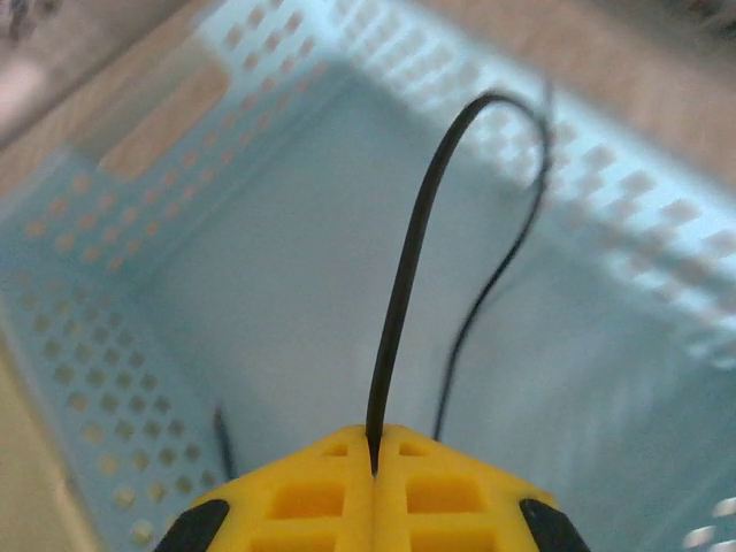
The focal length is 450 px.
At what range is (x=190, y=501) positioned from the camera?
0.183 metres

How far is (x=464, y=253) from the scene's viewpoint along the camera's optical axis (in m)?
0.219

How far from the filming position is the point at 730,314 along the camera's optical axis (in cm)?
15.0

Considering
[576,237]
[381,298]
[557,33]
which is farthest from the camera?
[557,33]

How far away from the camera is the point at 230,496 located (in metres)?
0.065

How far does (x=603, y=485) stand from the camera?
176 millimetres

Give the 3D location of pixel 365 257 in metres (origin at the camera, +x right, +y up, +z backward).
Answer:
(-0.002, 0.012, -0.234)

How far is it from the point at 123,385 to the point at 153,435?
0.029m

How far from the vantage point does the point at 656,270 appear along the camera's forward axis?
0.167 metres

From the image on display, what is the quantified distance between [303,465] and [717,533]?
0.485 ft

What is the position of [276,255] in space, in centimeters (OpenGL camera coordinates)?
(-5.0, 1.4, -24.9)

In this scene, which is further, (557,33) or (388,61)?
(557,33)

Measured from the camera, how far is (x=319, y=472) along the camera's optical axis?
2.83 inches

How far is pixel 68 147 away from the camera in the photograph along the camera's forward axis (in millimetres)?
204

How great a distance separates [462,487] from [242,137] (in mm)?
232

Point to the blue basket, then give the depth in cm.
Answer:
(92,322), 22.4 cm

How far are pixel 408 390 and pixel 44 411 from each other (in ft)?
0.472

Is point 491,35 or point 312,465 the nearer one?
point 312,465
